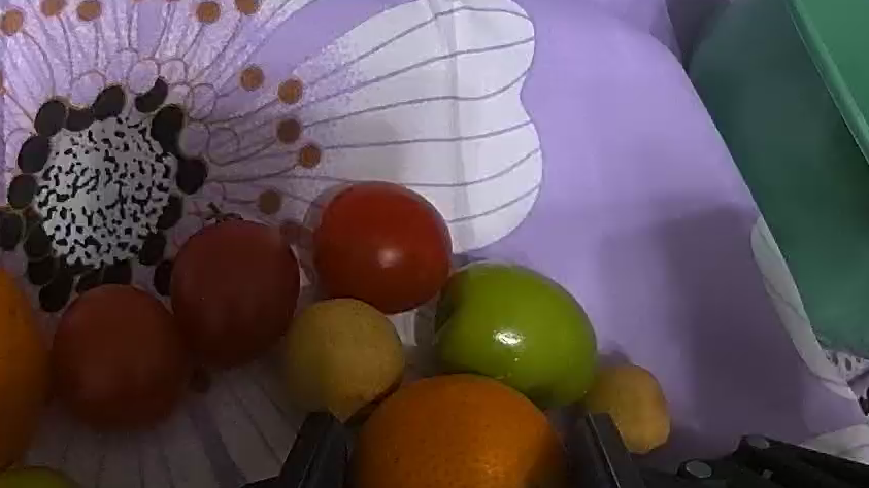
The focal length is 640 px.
[request] To make the green tomato at pixel (505, 323)'s bounding box enclose the tan fruit at pixel (344, 356) as well, do you extend it on the right or left side?
a: right
b: left
[reply] b
[request] If the green tomato at pixel (505, 323) should be pushed toward the tan fruit at pixel (344, 356), do the fingers go on its right or left side in the camera image?
a: right
b: left
[reply] a
[request] Placing a thin print of this photo face down on a lightbox and looking down through the paper, which side would the green bowl at pixel (848, 147) appear on: left or right?
a: right
b: left
[reply] b
